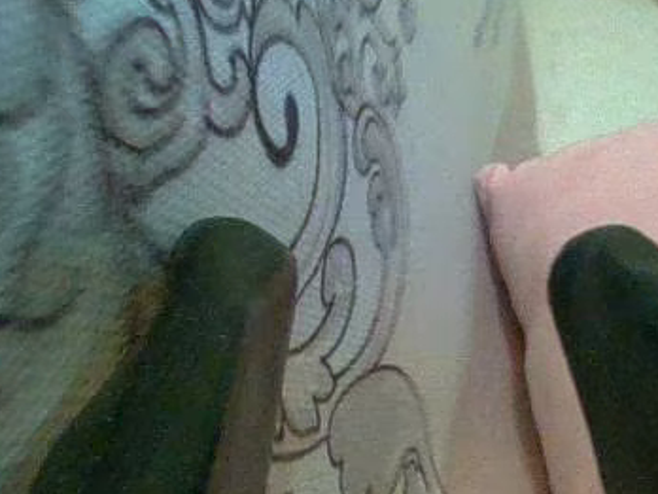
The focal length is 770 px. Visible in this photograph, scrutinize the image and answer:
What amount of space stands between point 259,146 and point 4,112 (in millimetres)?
48

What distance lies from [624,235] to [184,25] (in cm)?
6.5

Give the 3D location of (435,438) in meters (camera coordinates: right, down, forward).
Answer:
(0.025, 0.044, 0.182)

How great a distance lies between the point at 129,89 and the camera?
9.2cm

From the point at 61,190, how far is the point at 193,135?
2.6 cm

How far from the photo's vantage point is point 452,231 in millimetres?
238

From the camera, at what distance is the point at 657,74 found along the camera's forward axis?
0.712m

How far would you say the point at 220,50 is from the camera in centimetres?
11.1

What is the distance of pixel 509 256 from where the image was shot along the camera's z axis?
0.892 feet

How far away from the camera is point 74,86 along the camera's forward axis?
0.084m

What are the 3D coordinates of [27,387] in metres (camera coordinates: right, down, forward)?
(-0.029, 0.014, 0.078)

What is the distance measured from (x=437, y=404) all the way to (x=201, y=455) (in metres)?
0.130

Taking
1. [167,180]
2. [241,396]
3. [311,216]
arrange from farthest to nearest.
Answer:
[311,216] > [167,180] > [241,396]

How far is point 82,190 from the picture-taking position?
8.4 centimetres

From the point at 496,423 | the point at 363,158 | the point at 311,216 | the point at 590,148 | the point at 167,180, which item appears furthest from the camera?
the point at 590,148

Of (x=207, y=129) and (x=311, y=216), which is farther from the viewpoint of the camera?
(x=311, y=216)

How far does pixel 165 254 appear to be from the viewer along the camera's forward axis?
0.097 metres

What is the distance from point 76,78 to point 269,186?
0.136ft

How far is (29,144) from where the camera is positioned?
0.255ft

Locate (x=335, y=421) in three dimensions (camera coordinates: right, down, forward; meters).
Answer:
(0.001, 0.030, 0.137)

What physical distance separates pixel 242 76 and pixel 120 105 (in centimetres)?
2.9

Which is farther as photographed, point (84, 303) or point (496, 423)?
point (496, 423)

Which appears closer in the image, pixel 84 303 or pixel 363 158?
pixel 84 303
